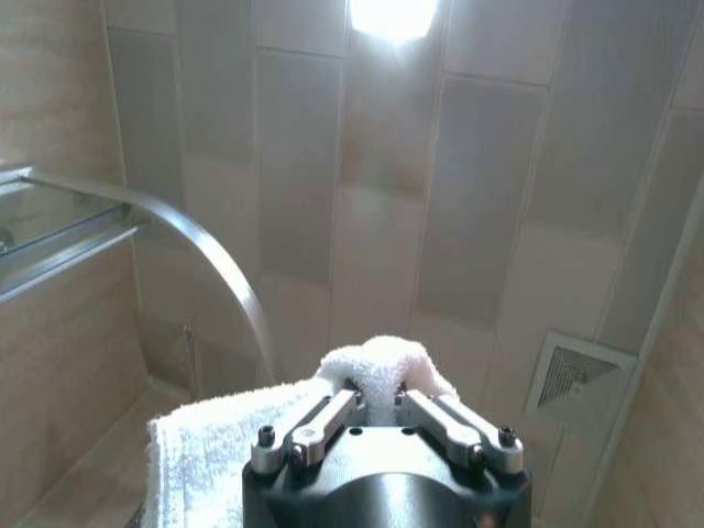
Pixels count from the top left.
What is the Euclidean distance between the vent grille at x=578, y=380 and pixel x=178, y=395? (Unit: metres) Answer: 1.617 metres
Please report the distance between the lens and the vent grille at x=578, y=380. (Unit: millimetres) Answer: 1208 millimetres
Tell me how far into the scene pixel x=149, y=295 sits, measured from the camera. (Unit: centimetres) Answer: 157.6 centimetres
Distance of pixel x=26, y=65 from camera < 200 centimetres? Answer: yes
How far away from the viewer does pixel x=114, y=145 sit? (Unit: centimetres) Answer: 141.5 centimetres
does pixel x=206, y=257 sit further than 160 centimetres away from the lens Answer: no
